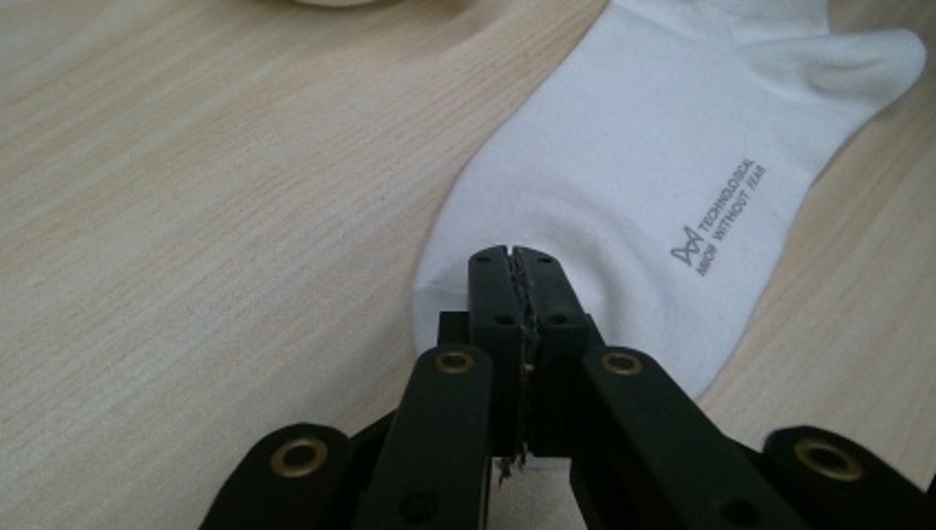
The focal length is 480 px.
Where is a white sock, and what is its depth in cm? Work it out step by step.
Location: (645, 173)
Edges: (530, 100), (774, 264)
Span in the image = sqrt((774 - 530)^2 + (264 - 100)^2) = 294 px
Real span: about 8.2 cm
Distance from the camera = focal length * real span / span in the image = 480 * 8.2 / 294 = 13.4 cm
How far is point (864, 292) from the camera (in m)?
0.133
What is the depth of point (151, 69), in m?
0.128
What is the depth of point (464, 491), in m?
0.047
